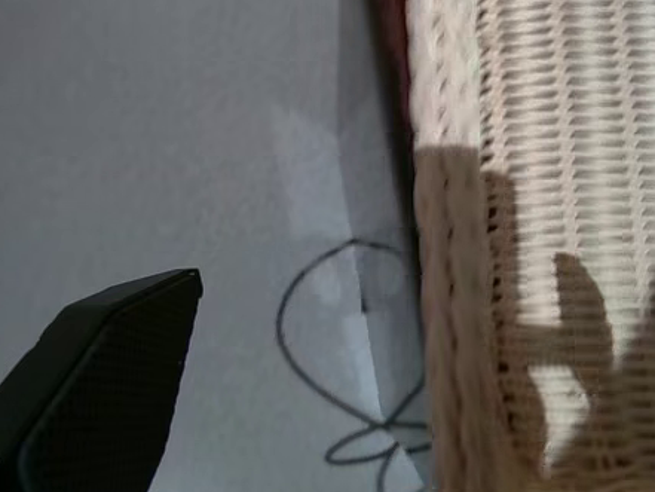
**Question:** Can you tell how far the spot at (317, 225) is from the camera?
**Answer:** 55.2 cm.

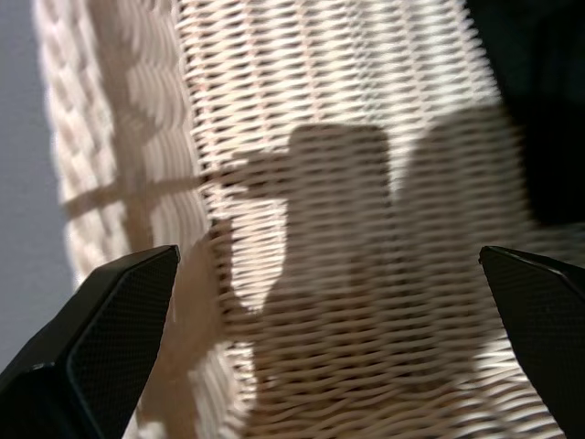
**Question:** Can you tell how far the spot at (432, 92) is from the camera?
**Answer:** 16.2 cm.

